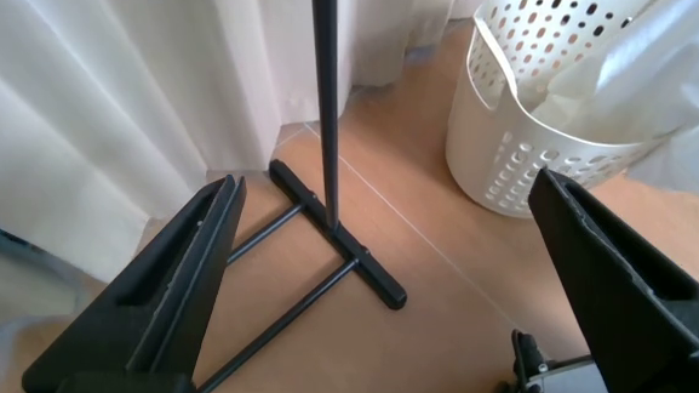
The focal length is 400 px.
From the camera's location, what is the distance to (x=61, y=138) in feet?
1.796

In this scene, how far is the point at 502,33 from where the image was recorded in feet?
2.641

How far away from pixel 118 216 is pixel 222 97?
281 millimetres

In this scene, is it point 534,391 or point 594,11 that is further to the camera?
point 594,11

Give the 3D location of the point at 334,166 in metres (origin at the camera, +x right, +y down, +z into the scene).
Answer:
(-0.022, -0.045, 0.598)

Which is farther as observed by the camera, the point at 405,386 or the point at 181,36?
the point at 405,386

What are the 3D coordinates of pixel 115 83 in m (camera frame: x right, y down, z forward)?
(-0.288, -0.140, 0.494)

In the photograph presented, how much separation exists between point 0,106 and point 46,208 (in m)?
0.148

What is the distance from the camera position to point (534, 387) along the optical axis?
18.42 inches

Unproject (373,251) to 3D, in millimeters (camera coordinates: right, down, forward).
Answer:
(50, 113, 815)

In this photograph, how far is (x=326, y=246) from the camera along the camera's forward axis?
81.9 centimetres

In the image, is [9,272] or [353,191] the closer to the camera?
[9,272]

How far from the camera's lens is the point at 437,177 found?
90.4 cm

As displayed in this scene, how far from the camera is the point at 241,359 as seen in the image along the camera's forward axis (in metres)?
0.694

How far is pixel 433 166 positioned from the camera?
0.917 meters

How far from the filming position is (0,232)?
0.548 meters

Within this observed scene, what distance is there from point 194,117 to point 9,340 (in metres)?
0.526

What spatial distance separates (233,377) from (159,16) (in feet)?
1.915

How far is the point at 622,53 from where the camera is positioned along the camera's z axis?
544 millimetres

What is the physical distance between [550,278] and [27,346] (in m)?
0.995

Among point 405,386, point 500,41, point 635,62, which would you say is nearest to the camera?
point 635,62

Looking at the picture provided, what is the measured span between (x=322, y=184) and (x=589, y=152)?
52.1 cm

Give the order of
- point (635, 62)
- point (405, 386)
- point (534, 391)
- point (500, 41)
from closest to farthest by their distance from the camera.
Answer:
1. point (534, 391)
2. point (635, 62)
3. point (405, 386)
4. point (500, 41)
